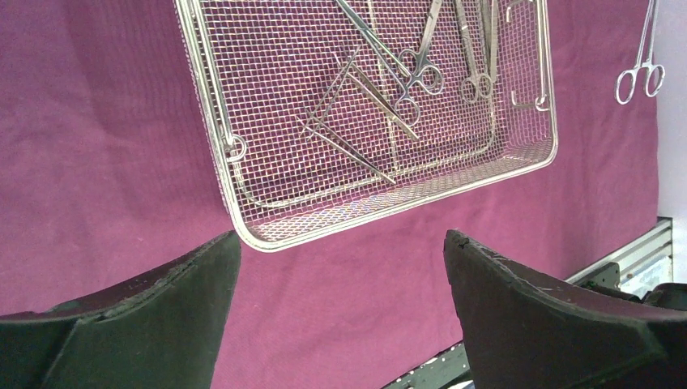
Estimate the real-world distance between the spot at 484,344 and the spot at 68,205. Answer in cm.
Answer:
approx 26.6 cm
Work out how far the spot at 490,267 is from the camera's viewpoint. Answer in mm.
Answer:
The camera is 102 mm from the spot at 490,267.
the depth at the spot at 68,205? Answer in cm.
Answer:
Looks like 23.4 cm.
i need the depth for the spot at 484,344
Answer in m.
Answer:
0.107 m, roughly.
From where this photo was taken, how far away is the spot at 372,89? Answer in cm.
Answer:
Roughly 33.4 cm.
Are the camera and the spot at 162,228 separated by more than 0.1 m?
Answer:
yes
